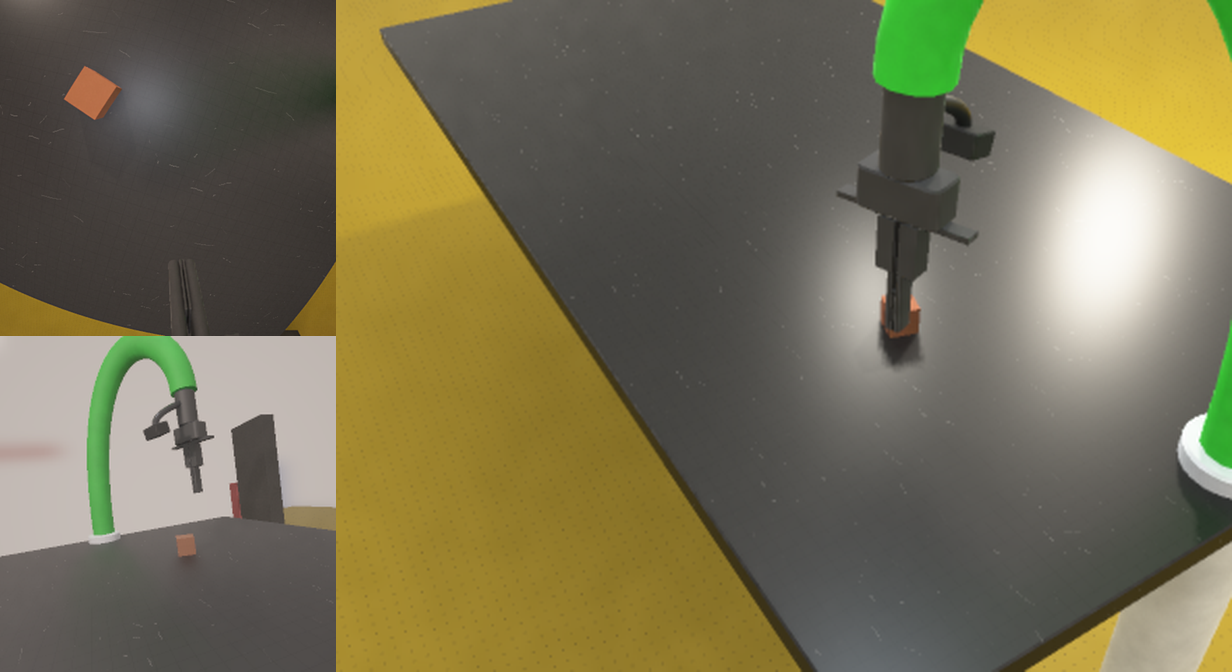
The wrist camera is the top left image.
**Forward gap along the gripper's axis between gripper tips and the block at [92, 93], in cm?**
7.1 cm

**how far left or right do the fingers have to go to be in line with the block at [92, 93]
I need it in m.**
left by 0.067 m

